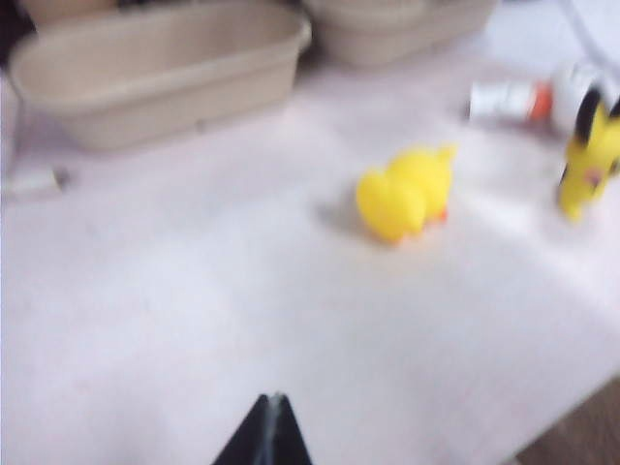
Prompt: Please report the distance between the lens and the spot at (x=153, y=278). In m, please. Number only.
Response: 0.214

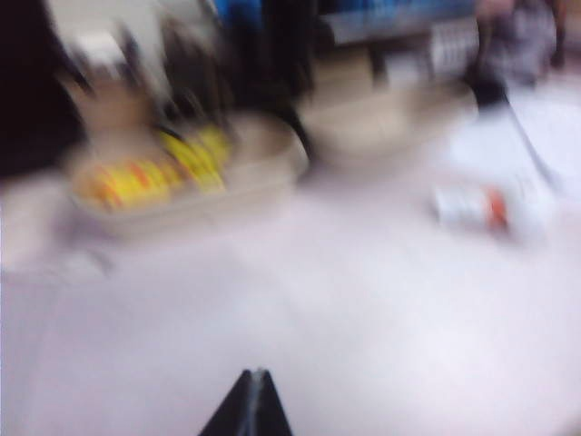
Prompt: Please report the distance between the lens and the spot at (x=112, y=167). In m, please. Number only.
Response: 0.353

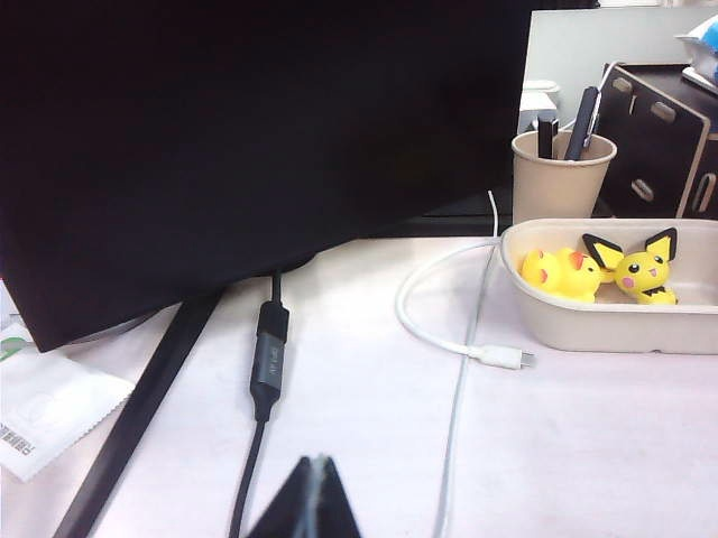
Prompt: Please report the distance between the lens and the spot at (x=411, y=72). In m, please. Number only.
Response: 0.330

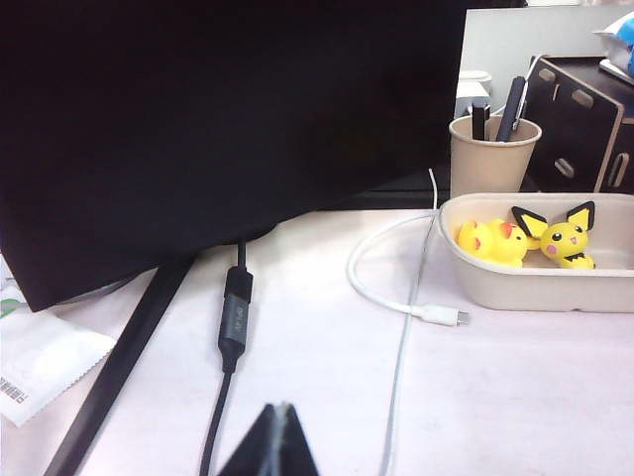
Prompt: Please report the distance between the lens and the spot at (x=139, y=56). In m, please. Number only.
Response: 0.249

